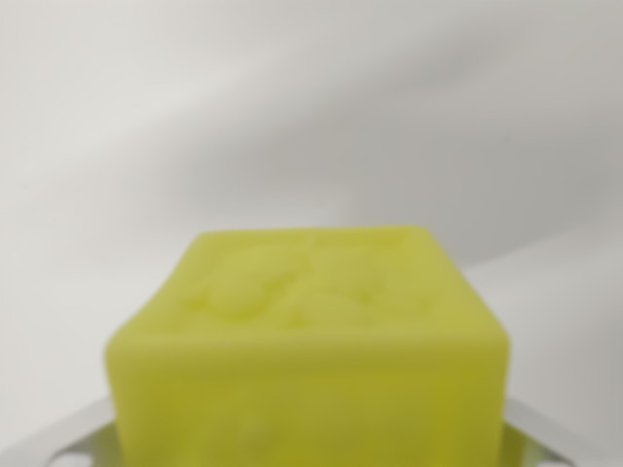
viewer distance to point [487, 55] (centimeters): 17.1
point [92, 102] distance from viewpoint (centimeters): 17.6
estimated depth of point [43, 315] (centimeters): 19.8
